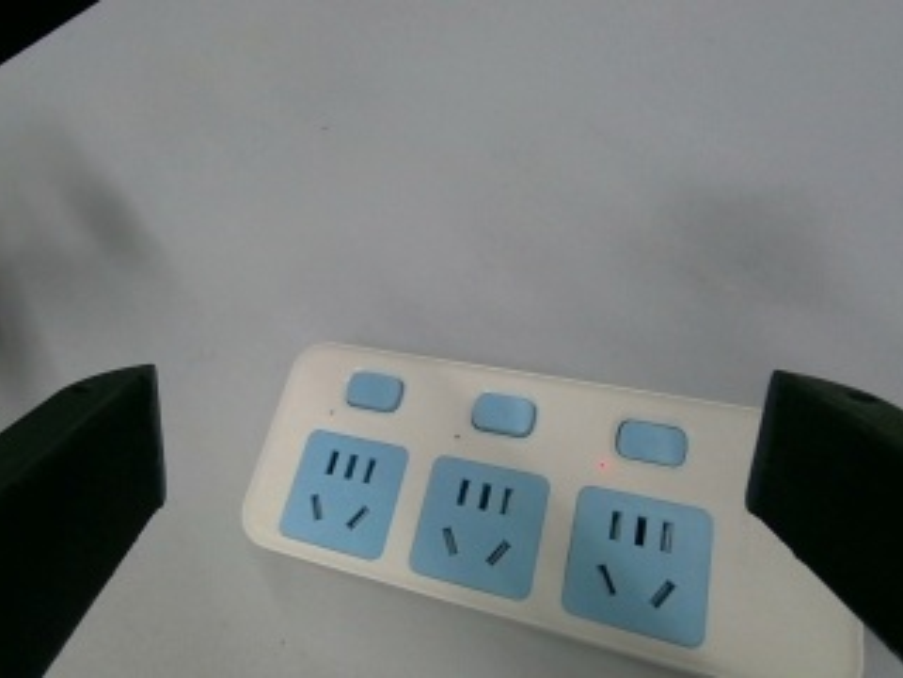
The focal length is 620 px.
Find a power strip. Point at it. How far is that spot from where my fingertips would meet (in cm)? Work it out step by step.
Where the fingertips would meet: at (439, 374), depth ~ 11.2 cm
Power strip: at (517, 492), depth ~ 17.4 cm
Ahead = object depth - fingertip depth = 17.4 - 11.2 = 6.2 cm
Right of the fingertips ~ 2.7 cm
Down from the fingertips ~ 3.7 cm
Distance = sqrt(ahead**2 + right**2 + down**2) = sqrt(6.2**2 + 2.7**2 + 3.7**2) = 7.7 cm
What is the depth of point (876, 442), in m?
0.072
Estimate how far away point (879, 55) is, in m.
0.242
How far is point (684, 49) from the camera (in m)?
0.269
